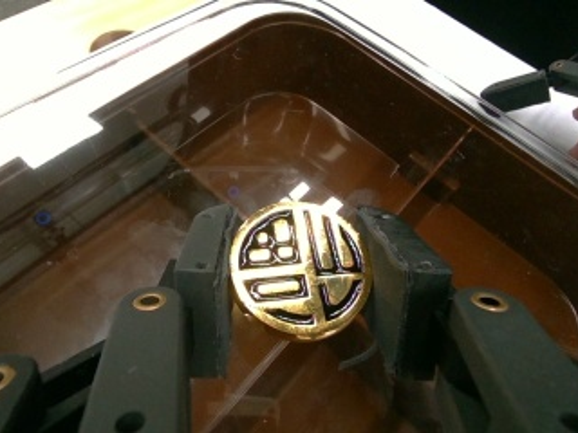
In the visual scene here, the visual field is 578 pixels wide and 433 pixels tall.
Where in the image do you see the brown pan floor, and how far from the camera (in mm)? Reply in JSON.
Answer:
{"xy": [58, 298], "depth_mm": 183}

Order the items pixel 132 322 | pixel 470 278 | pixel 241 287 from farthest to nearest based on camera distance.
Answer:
pixel 470 278, pixel 241 287, pixel 132 322

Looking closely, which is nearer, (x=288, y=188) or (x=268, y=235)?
(x=268, y=235)

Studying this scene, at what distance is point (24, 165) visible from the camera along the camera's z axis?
0.155 m

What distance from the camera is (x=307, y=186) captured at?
239mm

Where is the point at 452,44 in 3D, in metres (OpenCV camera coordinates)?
(0.138, -0.146, 0.341)

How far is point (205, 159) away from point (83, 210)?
0.075 metres

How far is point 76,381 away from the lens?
0.064 m

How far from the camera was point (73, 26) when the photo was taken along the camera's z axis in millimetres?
304

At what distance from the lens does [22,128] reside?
160 millimetres

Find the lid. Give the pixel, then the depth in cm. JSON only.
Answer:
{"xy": [149, 136], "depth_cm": 19.7}

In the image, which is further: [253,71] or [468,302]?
[253,71]

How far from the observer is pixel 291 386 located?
0.608 ft

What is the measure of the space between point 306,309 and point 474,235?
19.1cm

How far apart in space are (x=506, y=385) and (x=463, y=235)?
203 millimetres

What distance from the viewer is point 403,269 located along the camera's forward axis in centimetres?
7.5

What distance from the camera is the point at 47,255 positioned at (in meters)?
0.190

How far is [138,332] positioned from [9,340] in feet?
0.514

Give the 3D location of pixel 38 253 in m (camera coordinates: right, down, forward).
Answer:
(-0.124, 0.018, 0.185)
